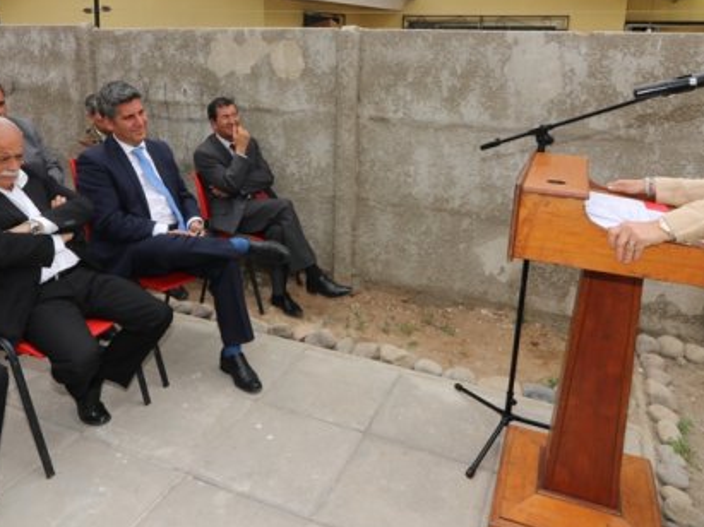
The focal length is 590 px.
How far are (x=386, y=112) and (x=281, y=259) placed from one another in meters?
1.48

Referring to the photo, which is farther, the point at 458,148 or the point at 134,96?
the point at 458,148

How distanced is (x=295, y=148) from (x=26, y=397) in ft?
9.14

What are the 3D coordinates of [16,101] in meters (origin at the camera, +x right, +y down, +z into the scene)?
(-3.37, -1.63, 5.55)

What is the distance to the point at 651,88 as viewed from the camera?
227cm

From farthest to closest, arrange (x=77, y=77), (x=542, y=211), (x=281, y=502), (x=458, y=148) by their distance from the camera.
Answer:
(x=77, y=77), (x=458, y=148), (x=281, y=502), (x=542, y=211)

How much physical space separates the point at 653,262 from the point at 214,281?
238 centimetres

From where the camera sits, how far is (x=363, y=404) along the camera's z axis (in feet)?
11.3

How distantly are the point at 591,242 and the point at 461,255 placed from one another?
2671 millimetres

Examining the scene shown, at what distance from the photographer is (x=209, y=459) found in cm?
295

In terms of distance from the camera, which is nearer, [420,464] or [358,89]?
[420,464]

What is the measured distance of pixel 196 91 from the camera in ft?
15.8

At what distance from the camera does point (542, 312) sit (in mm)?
4527

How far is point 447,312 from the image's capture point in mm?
4699

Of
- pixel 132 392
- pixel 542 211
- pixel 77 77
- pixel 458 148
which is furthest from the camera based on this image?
pixel 77 77

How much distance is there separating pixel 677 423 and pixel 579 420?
4.79 feet

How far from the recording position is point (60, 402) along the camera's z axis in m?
3.31

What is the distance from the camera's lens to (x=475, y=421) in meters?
3.34

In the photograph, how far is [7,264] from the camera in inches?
106

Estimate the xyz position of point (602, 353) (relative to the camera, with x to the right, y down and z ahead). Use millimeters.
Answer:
(942, 328, 2341)

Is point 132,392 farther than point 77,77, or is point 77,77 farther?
point 77,77

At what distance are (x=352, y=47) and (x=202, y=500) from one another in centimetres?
316

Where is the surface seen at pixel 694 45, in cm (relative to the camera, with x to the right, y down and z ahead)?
(208, -135, 360)
